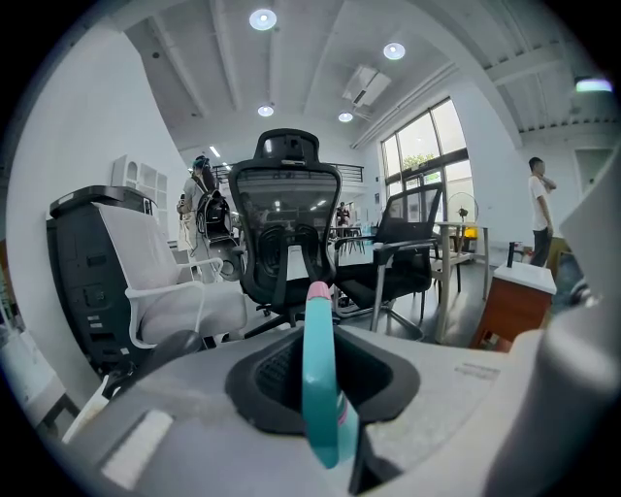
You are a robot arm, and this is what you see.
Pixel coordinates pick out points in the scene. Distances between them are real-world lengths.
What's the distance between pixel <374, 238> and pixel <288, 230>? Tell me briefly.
The distance from pixel <374, 238> to pixel <288, 230> is 0.695 m.
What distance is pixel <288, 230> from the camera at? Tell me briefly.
Pixel <288, 230> lies at roughly 0.681 m from the camera.
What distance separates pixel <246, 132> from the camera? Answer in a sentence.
From the viewpoint of this photo, pixel <246, 132> is 4.308 m away.
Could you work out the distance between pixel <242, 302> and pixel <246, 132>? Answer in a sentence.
The direct distance between pixel <242, 302> and pixel <246, 132> works out to 6.404 m.
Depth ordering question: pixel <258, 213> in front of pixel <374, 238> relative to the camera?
yes
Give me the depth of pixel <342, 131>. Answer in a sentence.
The estimated depth of pixel <342, 131> from the camera is 4.772 m.
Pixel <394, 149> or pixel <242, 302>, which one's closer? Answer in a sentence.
Between pixel <242, 302> and pixel <394, 149>, the lens is nearest to pixel <242, 302>.
